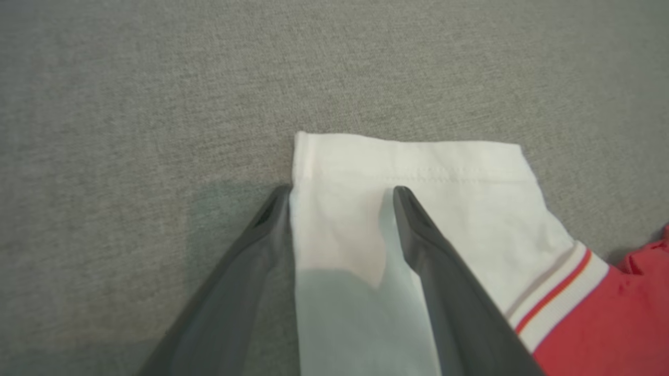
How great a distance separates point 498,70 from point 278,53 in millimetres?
123

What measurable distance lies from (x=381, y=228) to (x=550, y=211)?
0.09m

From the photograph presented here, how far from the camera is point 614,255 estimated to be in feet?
0.43

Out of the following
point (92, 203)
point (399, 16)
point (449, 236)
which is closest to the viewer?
point (92, 203)

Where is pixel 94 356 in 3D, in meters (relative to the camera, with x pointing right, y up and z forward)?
(-0.077, -0.057, 0.076)

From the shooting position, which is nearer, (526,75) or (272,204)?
(272,204)

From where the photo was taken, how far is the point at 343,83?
4.67 inches

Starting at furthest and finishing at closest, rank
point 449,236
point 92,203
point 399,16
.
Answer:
1. point 399,16
2. point 449,236
3. point 92,203

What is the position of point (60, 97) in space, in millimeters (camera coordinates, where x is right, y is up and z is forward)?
(-105, 31, 92)

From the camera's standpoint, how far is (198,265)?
0.289ft

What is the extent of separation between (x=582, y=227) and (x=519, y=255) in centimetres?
5.4

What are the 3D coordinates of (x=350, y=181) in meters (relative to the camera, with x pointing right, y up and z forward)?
(0.007, -0.001, 0.107)

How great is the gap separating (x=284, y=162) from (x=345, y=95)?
4.3cm

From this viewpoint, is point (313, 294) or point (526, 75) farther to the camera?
point (526, 75)

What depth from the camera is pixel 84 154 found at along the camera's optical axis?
0.09 meters

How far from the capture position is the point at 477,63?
0.14 metres

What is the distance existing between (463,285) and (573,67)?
0.19 metres

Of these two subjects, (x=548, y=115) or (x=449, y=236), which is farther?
(x=548, y=115)

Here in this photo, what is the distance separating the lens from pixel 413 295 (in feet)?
0.32

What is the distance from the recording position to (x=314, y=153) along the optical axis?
10.7cm

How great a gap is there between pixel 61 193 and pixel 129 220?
2.6 centimetres

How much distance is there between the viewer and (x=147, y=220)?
0.09m

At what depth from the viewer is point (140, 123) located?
0.10 m
